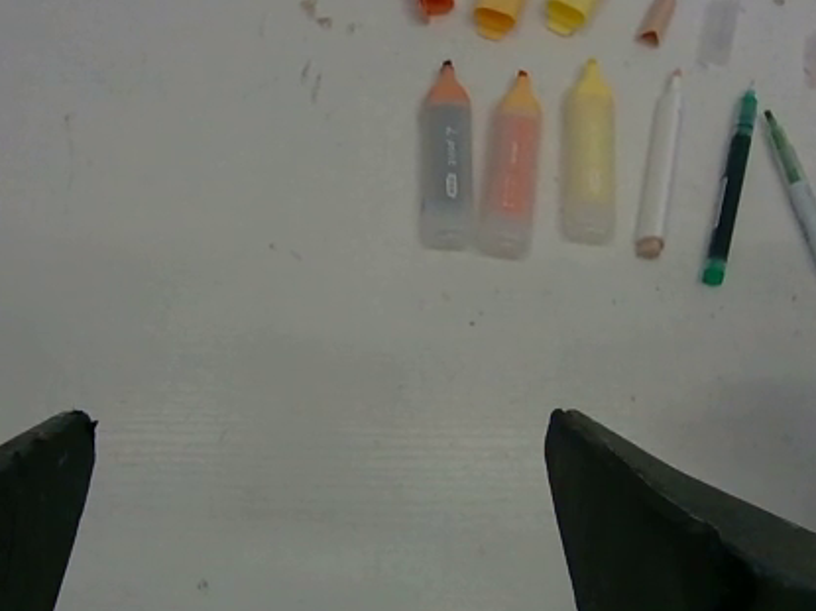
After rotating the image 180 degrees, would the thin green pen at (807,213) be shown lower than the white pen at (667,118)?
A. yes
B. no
B
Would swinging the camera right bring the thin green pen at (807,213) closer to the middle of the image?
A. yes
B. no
A
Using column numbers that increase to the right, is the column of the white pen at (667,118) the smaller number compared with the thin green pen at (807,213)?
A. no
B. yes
B
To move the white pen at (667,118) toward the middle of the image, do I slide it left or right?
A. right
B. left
B
